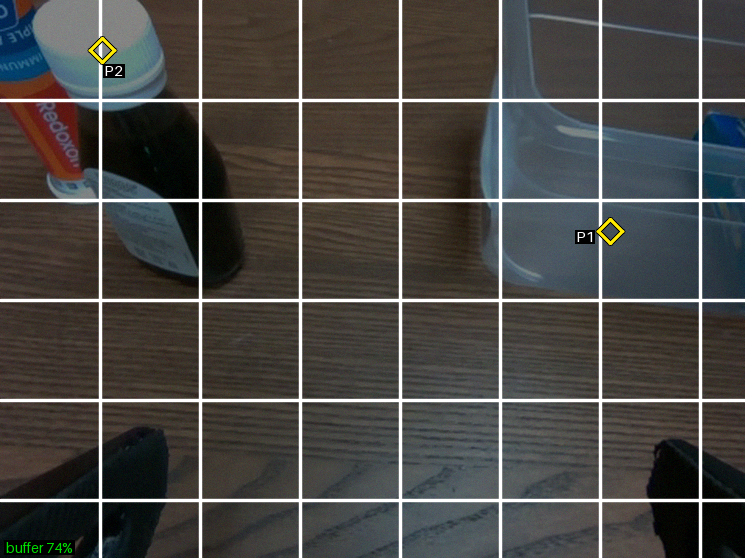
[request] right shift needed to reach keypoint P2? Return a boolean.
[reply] False
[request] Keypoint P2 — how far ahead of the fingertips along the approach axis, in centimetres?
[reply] 7.8 cm
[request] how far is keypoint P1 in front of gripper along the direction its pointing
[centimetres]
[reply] 11.8 cm
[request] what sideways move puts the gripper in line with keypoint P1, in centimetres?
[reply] Right: 8.0 cm
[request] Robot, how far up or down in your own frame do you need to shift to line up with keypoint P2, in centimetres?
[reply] Up: 6.8 cm
